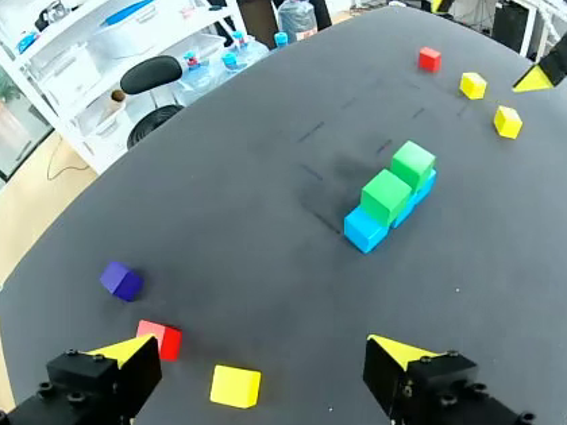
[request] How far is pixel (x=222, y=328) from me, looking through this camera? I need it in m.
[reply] approximately 0.235 meters
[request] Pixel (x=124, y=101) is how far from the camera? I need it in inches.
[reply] approximately 48.3 inches
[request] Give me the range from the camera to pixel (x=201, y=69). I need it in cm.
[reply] approximately 124.0 centimeters
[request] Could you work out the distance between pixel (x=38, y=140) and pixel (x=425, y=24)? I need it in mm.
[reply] approximately 3653 millimeters
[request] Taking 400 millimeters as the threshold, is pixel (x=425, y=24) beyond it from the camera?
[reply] yes
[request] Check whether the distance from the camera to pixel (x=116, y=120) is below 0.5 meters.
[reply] no
